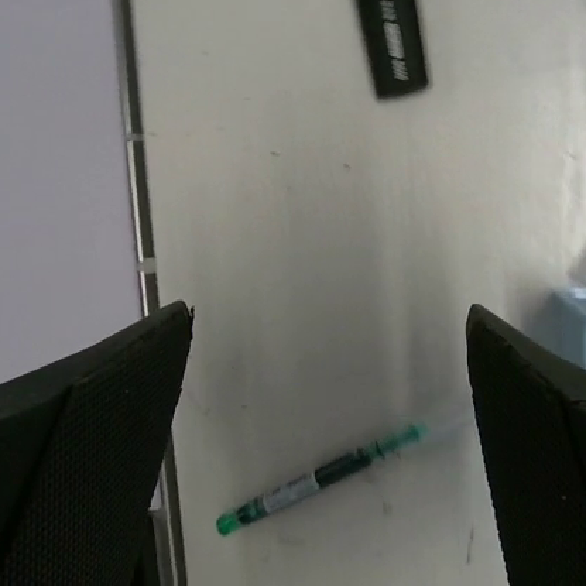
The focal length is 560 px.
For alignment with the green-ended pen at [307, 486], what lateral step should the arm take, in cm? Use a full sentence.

The arm's lateral step to align the jaws with the green-ended pen at [307, 486] is 1.3cm to the left.

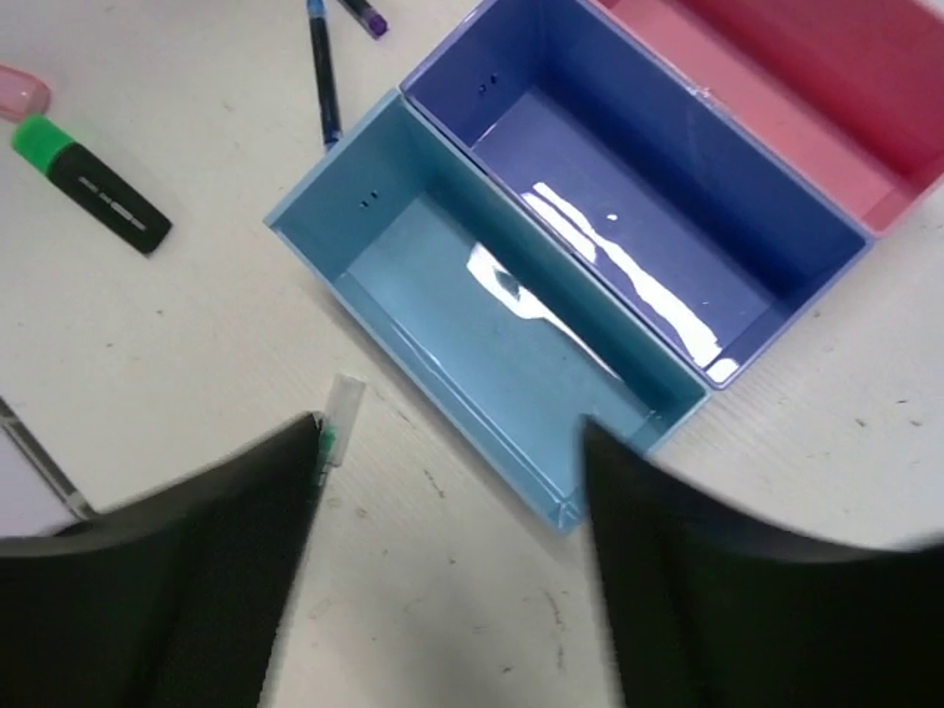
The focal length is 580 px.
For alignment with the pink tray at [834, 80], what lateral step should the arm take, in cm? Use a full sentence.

The arm's lateral step to align the jaws with the pink tray at [834, 80] is 16.3cm to the right.

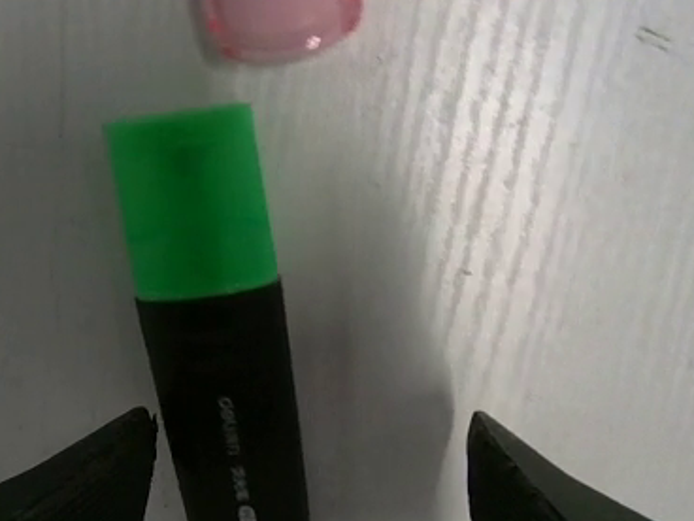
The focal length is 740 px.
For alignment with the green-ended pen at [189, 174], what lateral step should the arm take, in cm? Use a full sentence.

The arm's lateral step to align the jaws with the green-ended pen at [189, 174] is 1.9cm to the left.

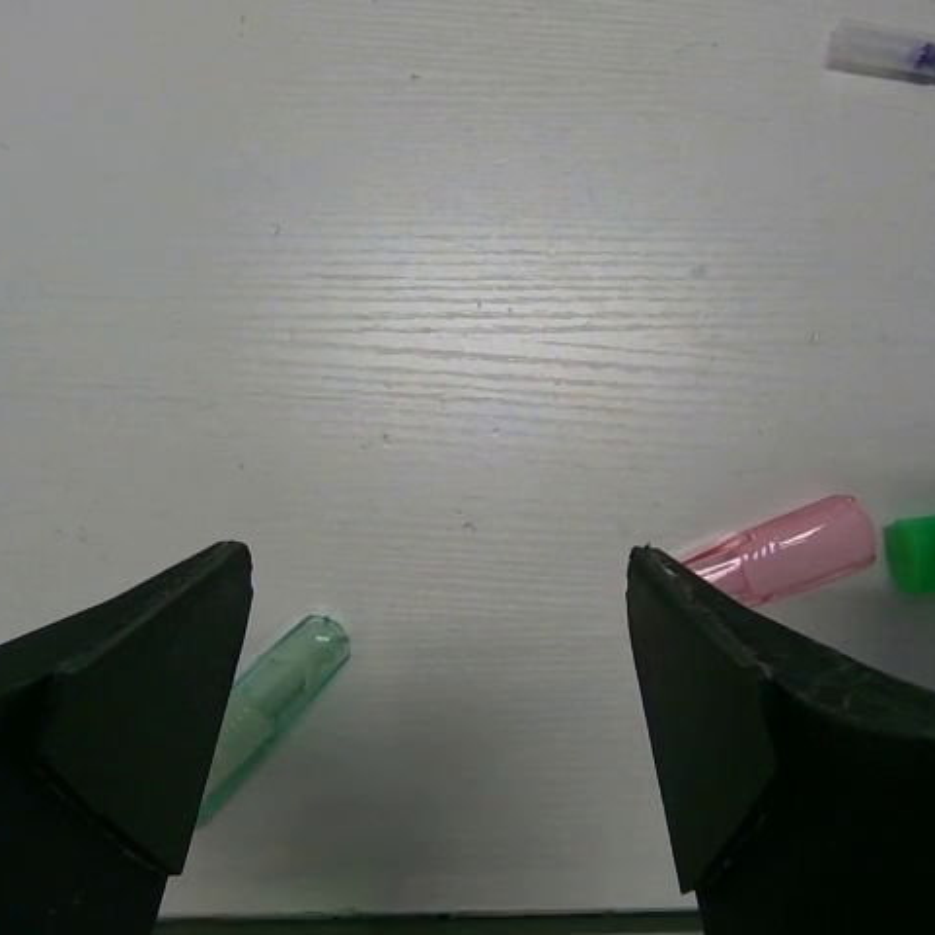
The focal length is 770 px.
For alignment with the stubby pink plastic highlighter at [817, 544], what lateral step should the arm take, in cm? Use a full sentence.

The arm's lateral step to align the jaws with the stubby pink plastic highlighter at [817, 544] is 12.7cm to the right.

